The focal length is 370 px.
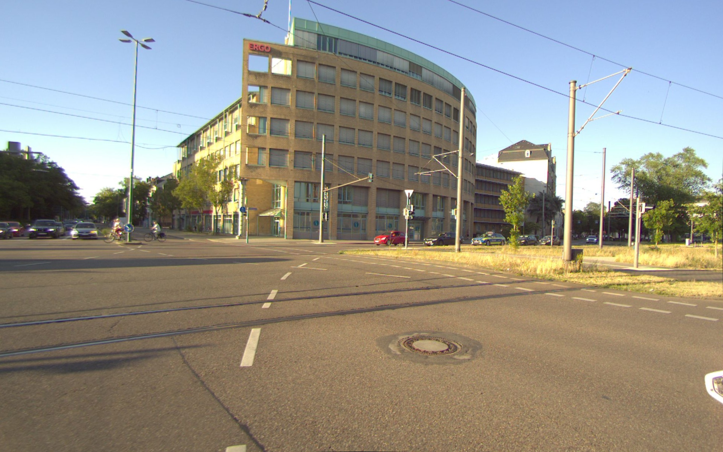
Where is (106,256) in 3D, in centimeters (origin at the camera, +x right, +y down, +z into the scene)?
(-1043, 109, 1501)

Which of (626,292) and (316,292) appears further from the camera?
(626,292)

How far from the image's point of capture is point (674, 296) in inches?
353

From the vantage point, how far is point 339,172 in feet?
154

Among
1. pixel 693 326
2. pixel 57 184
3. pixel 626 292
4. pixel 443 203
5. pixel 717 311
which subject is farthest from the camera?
pixel 57 184

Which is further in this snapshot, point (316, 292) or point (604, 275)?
point (604, 275)

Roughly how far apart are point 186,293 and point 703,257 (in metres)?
27.0

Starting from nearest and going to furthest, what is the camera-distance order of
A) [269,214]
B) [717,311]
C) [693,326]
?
[693,326] → [717,311] → [269,214]

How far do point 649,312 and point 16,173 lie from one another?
286 ft

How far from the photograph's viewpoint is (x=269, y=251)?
66.0ft

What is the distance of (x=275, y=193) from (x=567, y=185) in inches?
1831

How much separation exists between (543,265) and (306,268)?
888 centimetres

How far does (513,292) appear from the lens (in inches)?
350

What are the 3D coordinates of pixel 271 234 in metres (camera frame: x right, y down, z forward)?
(-11.92, 0.71, 47.69)

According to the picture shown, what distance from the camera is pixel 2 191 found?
216 feet

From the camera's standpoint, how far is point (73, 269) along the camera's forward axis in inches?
406

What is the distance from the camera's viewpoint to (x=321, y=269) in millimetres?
11550

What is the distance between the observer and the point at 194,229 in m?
60.1

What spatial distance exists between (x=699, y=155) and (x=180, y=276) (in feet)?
343

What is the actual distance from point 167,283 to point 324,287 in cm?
347

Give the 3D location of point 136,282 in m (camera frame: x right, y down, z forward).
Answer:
(-5.20, 1.18, 8.46)

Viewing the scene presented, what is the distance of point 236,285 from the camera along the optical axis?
8.46 m

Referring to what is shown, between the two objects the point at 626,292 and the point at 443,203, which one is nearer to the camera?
the point at 626,292
